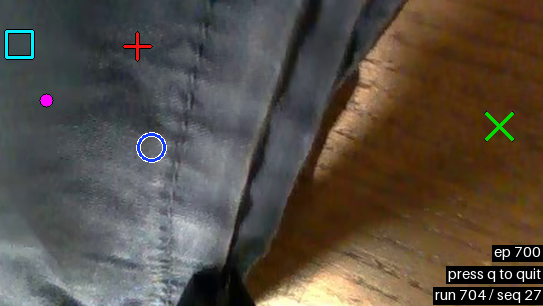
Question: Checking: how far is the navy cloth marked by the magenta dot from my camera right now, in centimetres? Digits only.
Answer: 8.9

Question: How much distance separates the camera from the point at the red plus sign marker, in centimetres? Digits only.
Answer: 7.7

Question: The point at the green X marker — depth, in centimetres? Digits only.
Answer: 6.5

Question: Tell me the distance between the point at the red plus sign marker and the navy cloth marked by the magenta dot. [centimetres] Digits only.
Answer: 2.6

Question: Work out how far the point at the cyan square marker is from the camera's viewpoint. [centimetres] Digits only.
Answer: 8.4

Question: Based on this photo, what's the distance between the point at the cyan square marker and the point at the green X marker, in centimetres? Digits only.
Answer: 8.2

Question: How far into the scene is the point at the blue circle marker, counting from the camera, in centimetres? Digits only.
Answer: 8.6

